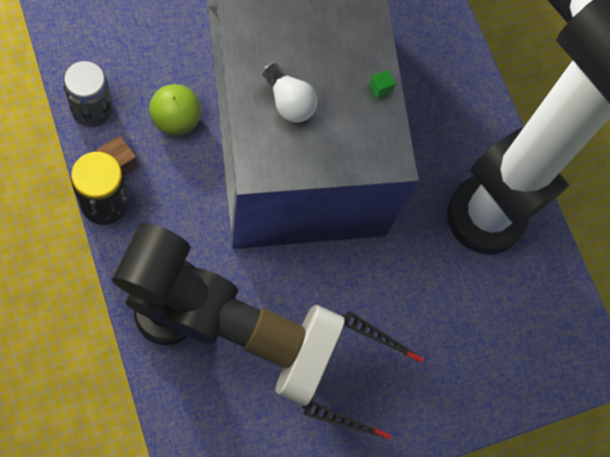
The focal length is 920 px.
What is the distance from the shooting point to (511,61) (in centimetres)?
238.1

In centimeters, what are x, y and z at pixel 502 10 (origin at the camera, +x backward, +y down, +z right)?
(-242.8, -57.6, 52.3)

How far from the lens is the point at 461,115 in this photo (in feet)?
4.885

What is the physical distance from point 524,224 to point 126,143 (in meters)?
0.613

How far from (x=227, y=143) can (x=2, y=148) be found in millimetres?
956

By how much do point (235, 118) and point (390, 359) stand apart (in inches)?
16.77

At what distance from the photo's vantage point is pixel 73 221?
2.121m

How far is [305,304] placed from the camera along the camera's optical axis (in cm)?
136.0

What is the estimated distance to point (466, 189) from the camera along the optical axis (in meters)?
1.409

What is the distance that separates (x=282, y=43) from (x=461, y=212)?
384 millimetres

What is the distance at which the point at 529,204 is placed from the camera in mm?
1227

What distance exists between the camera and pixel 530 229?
1437 millimetres

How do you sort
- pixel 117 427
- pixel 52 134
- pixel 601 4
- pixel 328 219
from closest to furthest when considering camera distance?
pixel 601 4 → pixel 328 219 → pixel 117 427 → pixel 52 134

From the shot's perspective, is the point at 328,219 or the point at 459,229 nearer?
the point at 328,219

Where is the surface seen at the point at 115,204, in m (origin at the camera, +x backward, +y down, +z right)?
(-1.306, -0.034, -0.269)

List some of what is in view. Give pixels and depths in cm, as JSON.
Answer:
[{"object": "bulb", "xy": [290, 94], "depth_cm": 115.6}, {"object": "jar", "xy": [100, 188], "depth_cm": 126.2}, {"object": "block", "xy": [382, 83], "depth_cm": 120.7}]

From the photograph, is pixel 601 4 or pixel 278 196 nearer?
pixel 601 4

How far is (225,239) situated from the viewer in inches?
54.34
